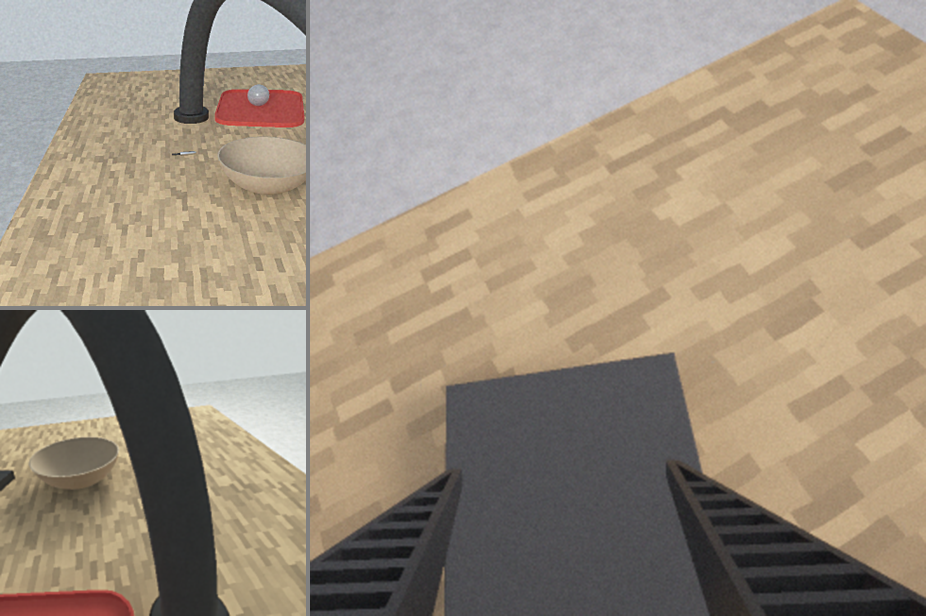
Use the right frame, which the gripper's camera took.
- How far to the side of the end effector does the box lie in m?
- 0.005 meters to the right
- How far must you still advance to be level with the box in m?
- 0.074 meters
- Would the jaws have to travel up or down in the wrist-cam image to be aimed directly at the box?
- down
